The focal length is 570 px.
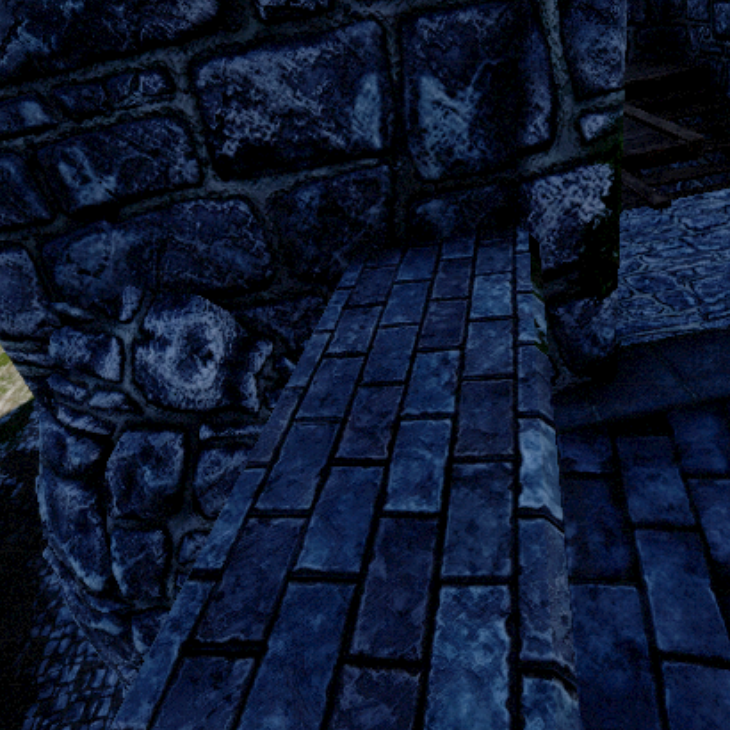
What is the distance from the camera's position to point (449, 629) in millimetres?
1302

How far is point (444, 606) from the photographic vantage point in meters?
1.35

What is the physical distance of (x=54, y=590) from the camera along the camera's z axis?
50.0ft

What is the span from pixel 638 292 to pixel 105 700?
13573 millimetres

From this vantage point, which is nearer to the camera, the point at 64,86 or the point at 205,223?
the point at 64,86

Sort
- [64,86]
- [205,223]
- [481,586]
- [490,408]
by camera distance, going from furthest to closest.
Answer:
[205,223] → [64,86] → [490,408] → [481,586]

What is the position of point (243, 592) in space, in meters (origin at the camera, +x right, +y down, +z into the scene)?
(-0.30, 0.56, 1.50)

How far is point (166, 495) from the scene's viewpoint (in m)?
3.22

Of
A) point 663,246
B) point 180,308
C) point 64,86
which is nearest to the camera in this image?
point 64,86

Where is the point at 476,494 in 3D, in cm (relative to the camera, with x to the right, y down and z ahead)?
(31, 35, 158)

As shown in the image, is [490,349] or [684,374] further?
[684,374]

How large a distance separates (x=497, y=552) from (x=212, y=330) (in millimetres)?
2115

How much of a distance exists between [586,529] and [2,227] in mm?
3126

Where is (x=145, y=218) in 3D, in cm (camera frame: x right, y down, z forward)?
(-108, -74, 283)

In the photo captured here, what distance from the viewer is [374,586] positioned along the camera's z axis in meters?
1.43

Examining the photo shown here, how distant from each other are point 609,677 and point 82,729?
44.3 feet

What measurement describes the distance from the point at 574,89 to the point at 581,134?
20 cm

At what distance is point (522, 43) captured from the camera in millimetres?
2398

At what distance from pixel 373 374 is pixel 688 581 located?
152cm

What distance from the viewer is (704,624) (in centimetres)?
216

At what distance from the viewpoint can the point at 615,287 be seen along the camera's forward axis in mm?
3005

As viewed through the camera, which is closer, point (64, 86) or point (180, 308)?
point (64, 86)

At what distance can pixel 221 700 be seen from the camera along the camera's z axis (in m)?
1.29
